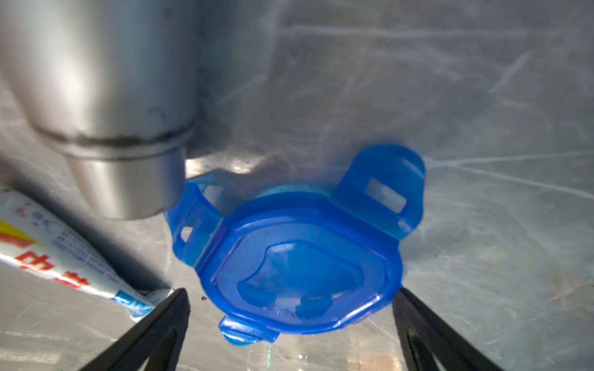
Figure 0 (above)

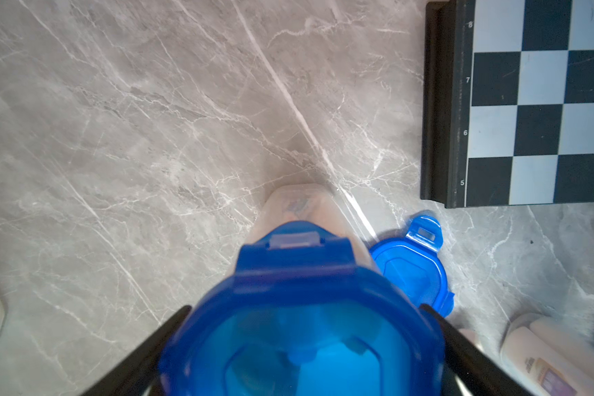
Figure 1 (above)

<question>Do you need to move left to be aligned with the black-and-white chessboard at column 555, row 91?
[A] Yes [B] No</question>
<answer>B</answer>
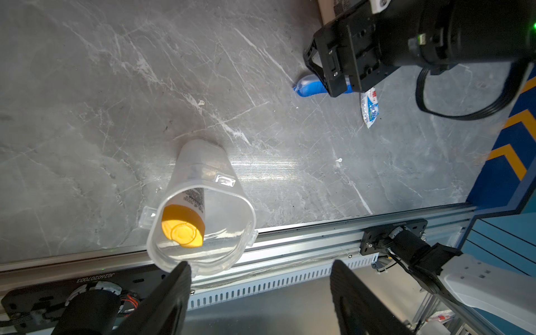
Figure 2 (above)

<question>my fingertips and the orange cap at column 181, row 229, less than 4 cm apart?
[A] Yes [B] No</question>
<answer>B</answer>
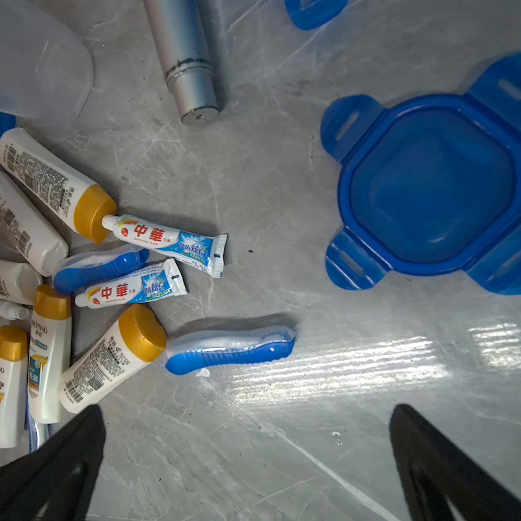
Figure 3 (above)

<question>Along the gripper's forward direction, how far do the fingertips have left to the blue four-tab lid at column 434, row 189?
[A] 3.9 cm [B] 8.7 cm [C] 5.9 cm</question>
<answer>B</answer>
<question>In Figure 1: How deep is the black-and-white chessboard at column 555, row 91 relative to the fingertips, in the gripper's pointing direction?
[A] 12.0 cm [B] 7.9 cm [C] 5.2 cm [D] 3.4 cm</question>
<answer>A</answer>
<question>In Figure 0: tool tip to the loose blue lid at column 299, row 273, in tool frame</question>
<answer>Right: 0.3 cm, then up: 1.2 cm, then forward: 0.3 cm.</answer>
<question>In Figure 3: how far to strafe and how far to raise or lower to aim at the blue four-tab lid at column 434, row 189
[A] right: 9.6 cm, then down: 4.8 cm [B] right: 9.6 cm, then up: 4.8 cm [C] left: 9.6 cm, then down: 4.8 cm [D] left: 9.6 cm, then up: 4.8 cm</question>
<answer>B</answer>
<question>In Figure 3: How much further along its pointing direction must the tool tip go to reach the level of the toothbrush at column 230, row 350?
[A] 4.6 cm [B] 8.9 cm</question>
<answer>B</answer>
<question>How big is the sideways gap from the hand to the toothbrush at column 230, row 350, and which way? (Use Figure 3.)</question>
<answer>Left: 1.2 cm.</answer>
